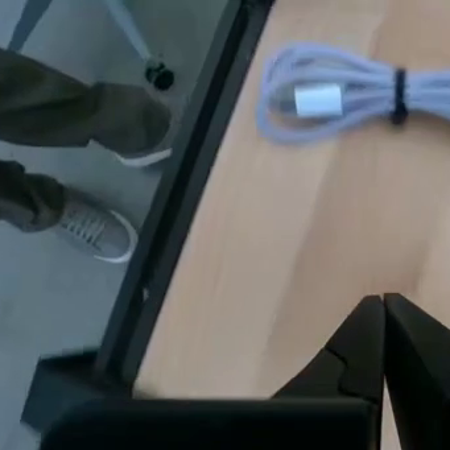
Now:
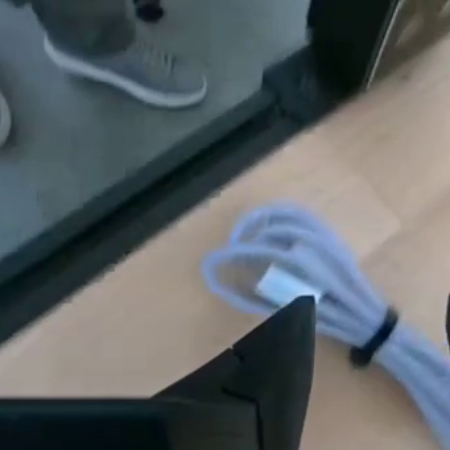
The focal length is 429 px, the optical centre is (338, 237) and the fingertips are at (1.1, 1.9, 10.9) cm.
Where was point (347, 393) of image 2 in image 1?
[410, 152]
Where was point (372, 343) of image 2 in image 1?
[398, 98]
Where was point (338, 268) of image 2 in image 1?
[345, 62]
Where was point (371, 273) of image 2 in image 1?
[380, 61]
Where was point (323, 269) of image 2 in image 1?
[335, 69]
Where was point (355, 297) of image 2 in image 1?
[367, 74]
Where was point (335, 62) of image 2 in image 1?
out of view
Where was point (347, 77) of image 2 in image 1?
out of view
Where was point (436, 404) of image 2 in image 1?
out of view
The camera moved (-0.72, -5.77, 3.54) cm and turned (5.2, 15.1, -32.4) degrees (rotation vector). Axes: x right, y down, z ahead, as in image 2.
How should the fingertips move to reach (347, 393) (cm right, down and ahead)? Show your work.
Same point in image 1: (410, 152)
Lens distortion: small
With the camera's turn undone = (410, 152) rotated by (-5.2, -15.1, 32.4) degrees = (324, 211)
Disparity in y = 211 - 393 = -182 px
Pixels from centre = 211 - 237 = -26 px
Depth = (focal length * move down - pixels from centre * move ahead) / disparity = (429 * (-5.77) - (-26) * 3.54) / (-182) = (-2475.33 - (-92.04)) / (-182) = -2383.29 / (-182) = 13.1 cm
Right of the camera = (x - centre x) * depth / focal length = (347 - 338) * 13.1 / 429 = 0.3 cm
Down from the camera = (y - centre y) * depth / focal length = (393 - 237) * 13.1 / 429 = 4.8 cm
From the fingertips = (right, down, depth) - fingertips = (0.3, 4.8, 13.1) - (1.1, 1.9, 10.9) = (-0.8, 2.9, 2.2) cm
Between the fingers? no
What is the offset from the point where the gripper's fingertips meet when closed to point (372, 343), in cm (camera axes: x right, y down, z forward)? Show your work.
Same point in image 1: (398, 98)
Lens distortion: small
With the camera's turn undone = (398, 98) rotated by (-5.2, -15.1, 32.4) degrees = (342, 161)
Disparity in y = 161 - 343 = -182 px
Pixels from centre = 161 - 237 = -76 px
Depth = (focal length * move down - pixels from centre * move ahead) / disparity = (429 * (-5.77) - (-76) * 3.54) / (-182) = (-2475.33 - (-269.04)) / (-182) = -2206.29 / (-182) = 12.1 cm
Right of the camera = (x - centre x) * depth / focal length = (372 - 338) * 12.1 / 429 = 1.0 cm
Down from the camera = (y - centre y) * depth / focal length = (343 - 237) * 12.1 / 429 = 3.0 cm
From the fingertips = (right, down, depth) - fingertips = (1.0, 3.0, 12.1) - (1.1, 1.9, 10.9) = (-0.1, 1.1, 1.2) cm
Between the fingers? maybe
